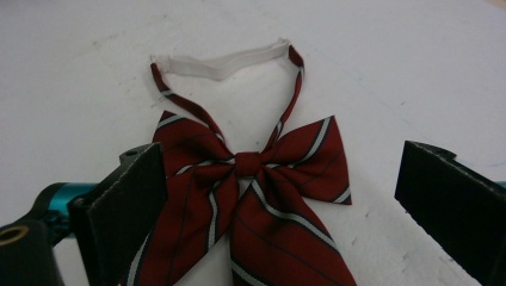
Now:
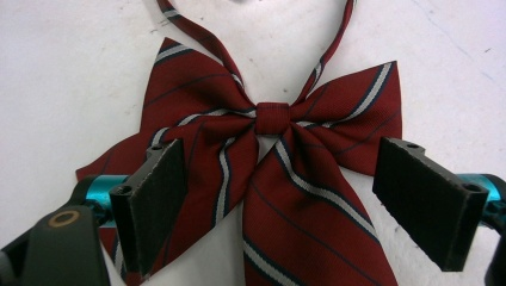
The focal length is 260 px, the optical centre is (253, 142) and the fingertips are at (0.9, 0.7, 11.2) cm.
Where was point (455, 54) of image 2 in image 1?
[380, 107]
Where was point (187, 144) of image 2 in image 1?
[184, 189]
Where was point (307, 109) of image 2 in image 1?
[272, 154]
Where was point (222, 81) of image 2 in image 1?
[208, 139]
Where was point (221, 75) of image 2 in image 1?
[207, 135]
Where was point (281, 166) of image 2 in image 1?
[257, 199]
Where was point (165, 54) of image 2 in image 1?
[164, 122]
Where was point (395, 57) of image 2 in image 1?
[335, 112]
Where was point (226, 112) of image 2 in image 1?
[212, 162]
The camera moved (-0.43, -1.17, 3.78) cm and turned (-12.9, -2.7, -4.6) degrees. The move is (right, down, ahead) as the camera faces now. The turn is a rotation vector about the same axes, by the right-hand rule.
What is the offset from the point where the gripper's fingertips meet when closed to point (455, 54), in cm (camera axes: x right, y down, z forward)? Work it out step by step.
In image 1: (380, 107)
Lens distortion: small
Corrected for the turn = (380, 107) rotated by (12.9, 2.7, 4.6) degrees = (408, 55)
Disparity in x = 408 − 455 = -47 px
Pixels from centre = 408 − 253 = 155 px
Depth = (focal length × move right − pixels from centre × move ahead) ÷ disparity = (260 × (-0.43) − 155 × 3.78) ÷ (-47) = (-111.8 − 585.9) ÷ (-47) = -697.7 ÷ (-47) = 14.8 cm
Right of the camera = (x − centre x) × depth ÷ focal length = (455 − 253) × 14.8 ÷ 260 = 11.5 cm
Down from the camera = (y − centre y) × depth ÷ focal length = (54 − 142) × 14.8 ÷ 260 = -5.0 cm
Offset = (right, down, depth) − fingertips = (11.5, -5.0, 14.8) − (0.9, 0.7, 11.2) = (10.6, -5.7, 3.6) cm
Would the fingertips close on that exact spot? no
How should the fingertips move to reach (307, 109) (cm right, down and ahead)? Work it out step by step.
In image 1: (272, 154)
Lens distortion: small
Corrected for the turn = (272, 154) rotated by (12.9, 2.7, 4.6) degrees = (286, 97)
Disparity in x = 286 − 307 = -21 px
Pixels from centre = 286 − 253 = 33 px
Depth = (focal length × move right − pixels from centre × move ahead) ÷ disparity = (260 × (-0.43) − 33 × 3.78) ÷ (-21) = (-111.8 − 124.74) ÷ (-21) = -236.54 ÷ (-21) = 11.3 cm
Right of the camera = (x − centre x) × depth ÷ focal length = (307 − 253) × 11.3 ÷ 260 = 2.3 cm
Down from the camera = (y − centre y) × depth ÷ focal length = (109 − 142) × 11.3 ÷ 260 = -1.4 cm
Offset = (right, down, depth) − fingertips = (2.3, -1.4, 11.3) − (0.9, 0.7, 11.2) = (1.4, -2.1, 0.1) cm
Would the fingertips close on that exact spot? no
